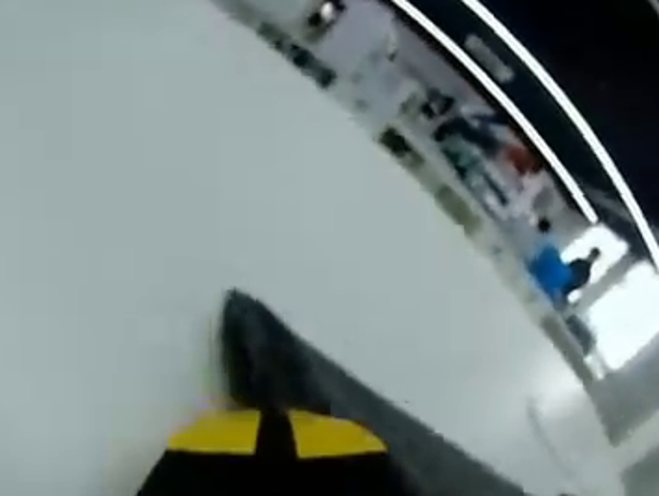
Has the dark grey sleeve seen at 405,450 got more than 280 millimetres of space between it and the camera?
No.
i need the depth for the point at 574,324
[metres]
About 2.430 metres.
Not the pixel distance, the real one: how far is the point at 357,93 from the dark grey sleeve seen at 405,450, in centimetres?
My estimate is 211.2 centimetres.
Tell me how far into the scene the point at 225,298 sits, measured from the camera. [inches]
That's 6.3 inches.
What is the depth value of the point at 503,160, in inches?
It's about 216.1 inches away.
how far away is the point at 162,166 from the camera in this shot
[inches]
Roughly 7.7 inches.
